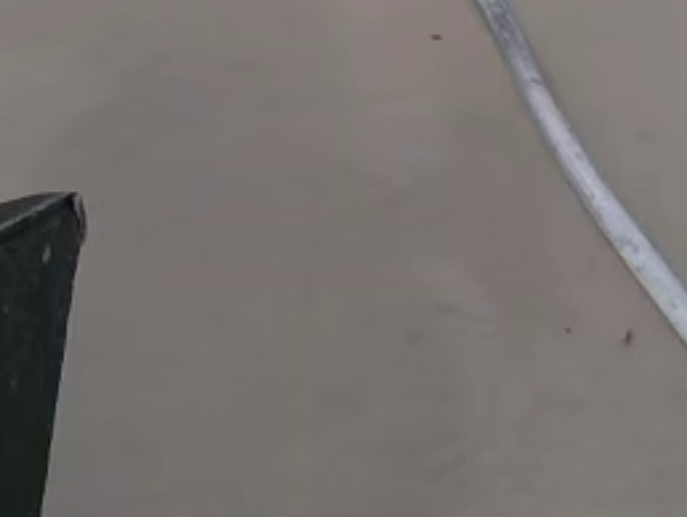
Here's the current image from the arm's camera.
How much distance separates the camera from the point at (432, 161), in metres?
Approximately 0.246 m.
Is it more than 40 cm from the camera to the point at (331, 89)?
No.
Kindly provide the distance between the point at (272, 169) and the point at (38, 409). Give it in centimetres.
Approximately 15.2 cm.
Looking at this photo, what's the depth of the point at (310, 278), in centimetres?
Approximately 22.3 cm.
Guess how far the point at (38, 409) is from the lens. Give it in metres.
Approximately 0.090 m.
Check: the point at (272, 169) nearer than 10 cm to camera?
No.
